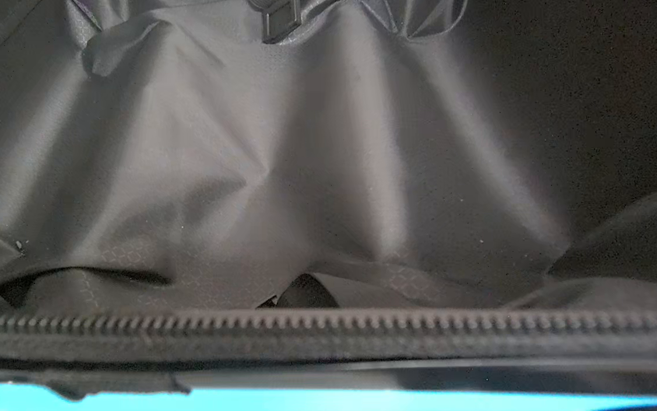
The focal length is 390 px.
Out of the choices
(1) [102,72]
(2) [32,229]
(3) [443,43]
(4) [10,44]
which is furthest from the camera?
(3) [443,43]

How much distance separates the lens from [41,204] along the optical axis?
189mm

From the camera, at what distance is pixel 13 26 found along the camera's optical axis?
0.210 m

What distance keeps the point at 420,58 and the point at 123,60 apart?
207 millimetres

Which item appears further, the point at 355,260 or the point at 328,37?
the point at 328,37

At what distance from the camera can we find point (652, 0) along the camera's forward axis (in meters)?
0.184

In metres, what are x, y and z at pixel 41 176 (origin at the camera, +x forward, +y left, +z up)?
(0.201, 0.169, 0.017)

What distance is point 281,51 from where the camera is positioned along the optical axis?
0.293 meters

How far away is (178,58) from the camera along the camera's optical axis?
259mm

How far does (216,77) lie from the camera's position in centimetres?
26.5

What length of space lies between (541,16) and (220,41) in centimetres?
19.1

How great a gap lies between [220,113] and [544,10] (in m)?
0.178

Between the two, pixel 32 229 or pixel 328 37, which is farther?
pixel 328 37

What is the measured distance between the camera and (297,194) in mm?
217

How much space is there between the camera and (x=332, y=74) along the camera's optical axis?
277mm

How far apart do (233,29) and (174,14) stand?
4.5 centimetres

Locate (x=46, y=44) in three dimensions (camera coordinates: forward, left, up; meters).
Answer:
(0.238, 0.191, 0.105)

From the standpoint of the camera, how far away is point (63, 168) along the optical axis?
205 mm

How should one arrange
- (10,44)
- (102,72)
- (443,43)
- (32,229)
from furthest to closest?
(443,43) > (102,72) > (10,44) > (32,229)

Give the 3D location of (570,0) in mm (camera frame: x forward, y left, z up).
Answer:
(222, -107, 87)

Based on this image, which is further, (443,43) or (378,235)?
(443,43)

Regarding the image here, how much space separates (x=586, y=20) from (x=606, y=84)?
0.034m

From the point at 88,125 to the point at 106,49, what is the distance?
0.071 metres
